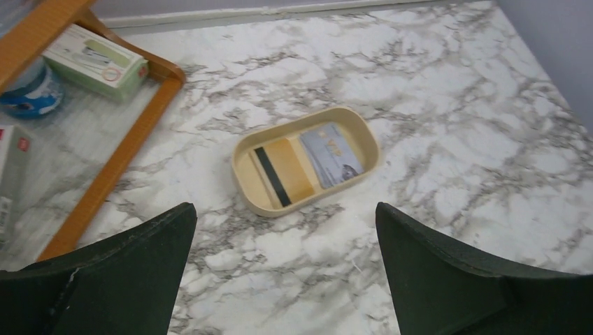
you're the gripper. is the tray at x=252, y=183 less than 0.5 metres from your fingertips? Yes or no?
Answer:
yes
